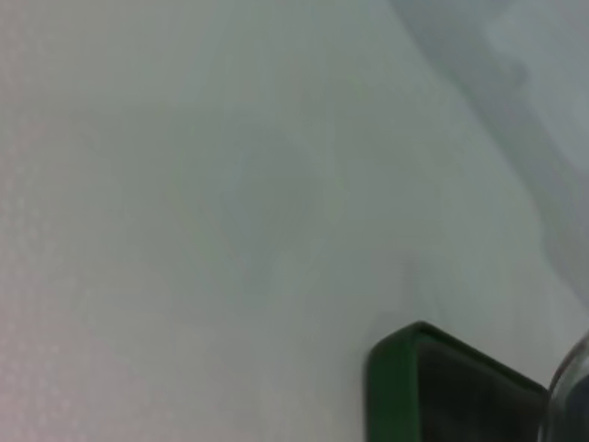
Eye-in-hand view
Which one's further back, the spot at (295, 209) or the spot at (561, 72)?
the spot at (561, 72)
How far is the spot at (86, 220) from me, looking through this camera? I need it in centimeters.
19.6 cm
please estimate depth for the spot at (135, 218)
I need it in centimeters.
20.5 cm
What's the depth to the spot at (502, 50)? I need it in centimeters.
38.4 cm
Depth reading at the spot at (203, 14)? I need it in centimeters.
25.5 cm
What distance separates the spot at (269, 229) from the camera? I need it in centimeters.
23.4 cm
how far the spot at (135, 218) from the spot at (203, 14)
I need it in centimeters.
7.7 cm
